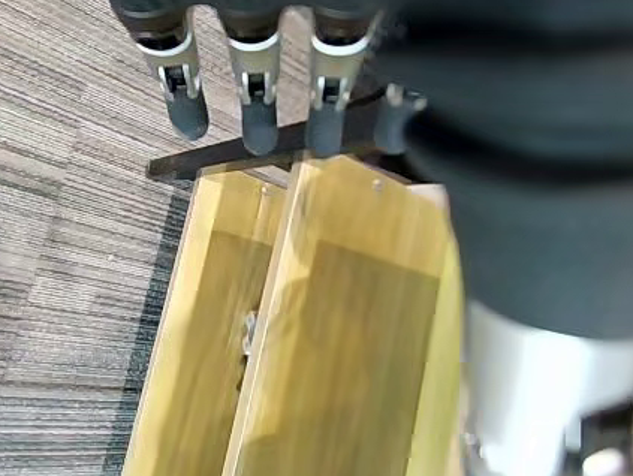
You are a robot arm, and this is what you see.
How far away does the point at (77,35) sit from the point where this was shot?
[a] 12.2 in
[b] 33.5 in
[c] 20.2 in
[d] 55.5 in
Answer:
c
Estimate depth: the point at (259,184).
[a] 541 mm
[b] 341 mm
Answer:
a
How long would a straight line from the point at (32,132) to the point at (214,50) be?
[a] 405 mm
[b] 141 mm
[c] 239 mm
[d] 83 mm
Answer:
c
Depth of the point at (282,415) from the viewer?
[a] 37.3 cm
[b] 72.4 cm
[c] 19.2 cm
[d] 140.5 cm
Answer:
a
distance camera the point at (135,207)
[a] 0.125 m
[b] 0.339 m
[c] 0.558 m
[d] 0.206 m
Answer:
c
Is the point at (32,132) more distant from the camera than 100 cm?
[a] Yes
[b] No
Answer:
b
